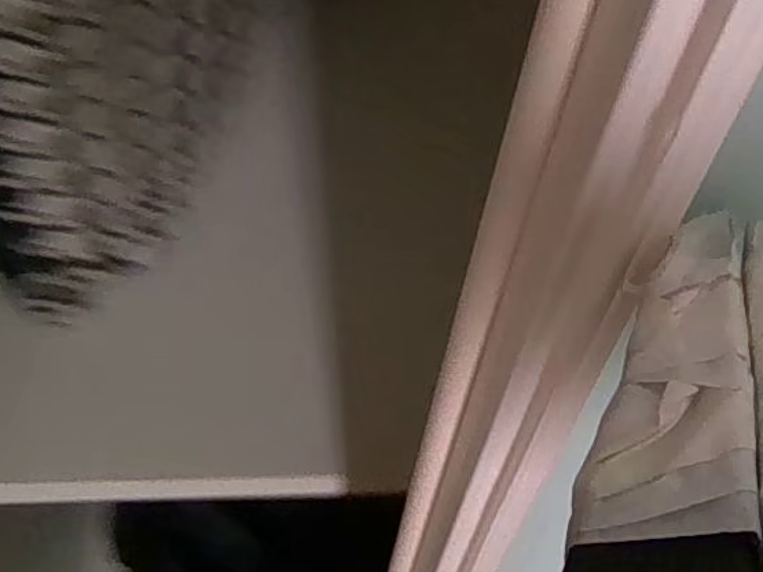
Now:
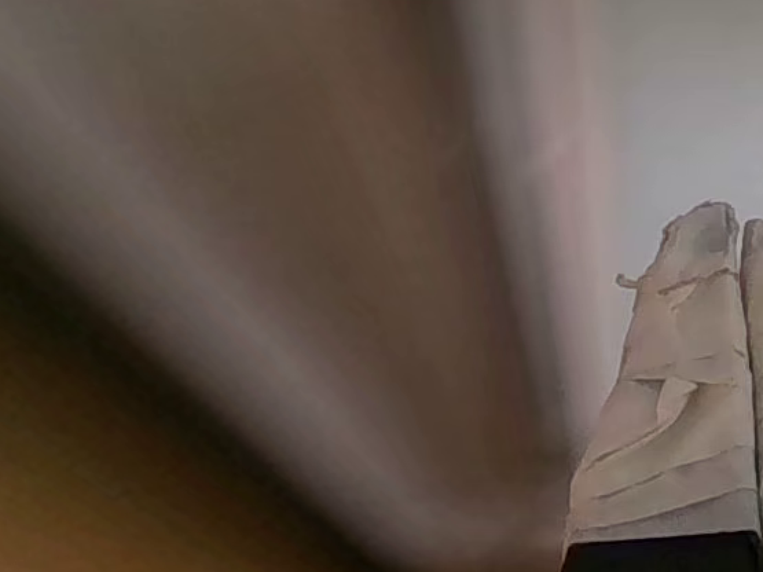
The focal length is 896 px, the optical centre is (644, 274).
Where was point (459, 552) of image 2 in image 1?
out of view
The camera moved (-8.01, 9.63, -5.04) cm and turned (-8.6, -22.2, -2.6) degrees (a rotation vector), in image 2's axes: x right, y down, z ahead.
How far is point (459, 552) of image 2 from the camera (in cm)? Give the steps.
In image 1: out of view, so can't triangulate
Depth ≈ 84.5 cm
